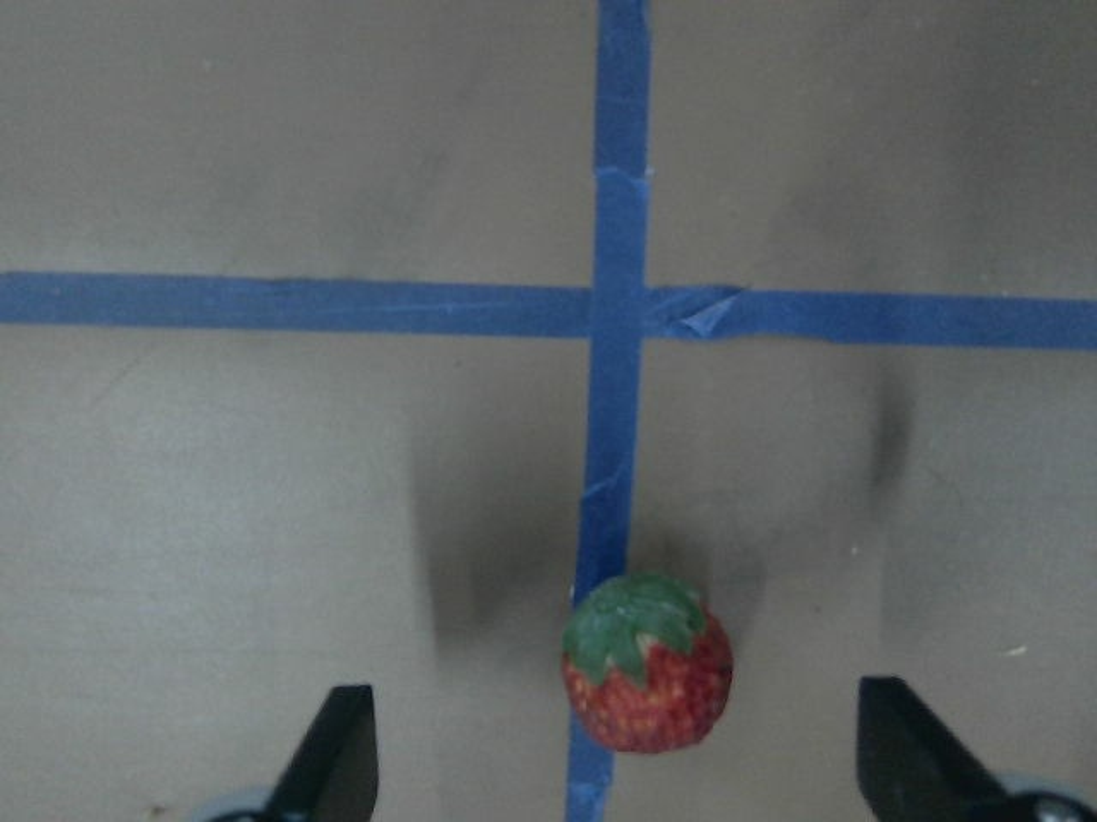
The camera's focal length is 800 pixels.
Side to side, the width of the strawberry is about 31 millimeters.
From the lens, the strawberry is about 139 millimeters away.
